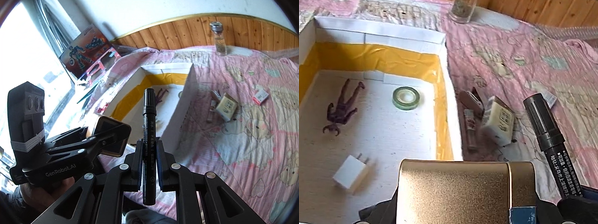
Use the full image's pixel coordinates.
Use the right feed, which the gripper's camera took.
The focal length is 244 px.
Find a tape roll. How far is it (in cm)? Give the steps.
Pixel: (406, 97)
Opposite edges: (392, 98), (420, 98)
Apparent span = 420 - 392 = 28 px
True span ≈ 4.9 cm
Depth = focal length · true span / apparent span = 244 · 4.9 / 28 = 42.7 cm
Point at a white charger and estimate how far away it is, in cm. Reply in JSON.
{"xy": [353, 172], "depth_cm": 28.2}
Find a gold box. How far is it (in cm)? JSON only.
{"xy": [461, 217], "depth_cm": 8.1}
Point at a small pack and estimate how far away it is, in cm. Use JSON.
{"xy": [499, 122], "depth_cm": 40.3}
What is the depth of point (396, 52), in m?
0.384
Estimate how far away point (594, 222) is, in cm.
10.5
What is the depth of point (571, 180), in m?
0.128
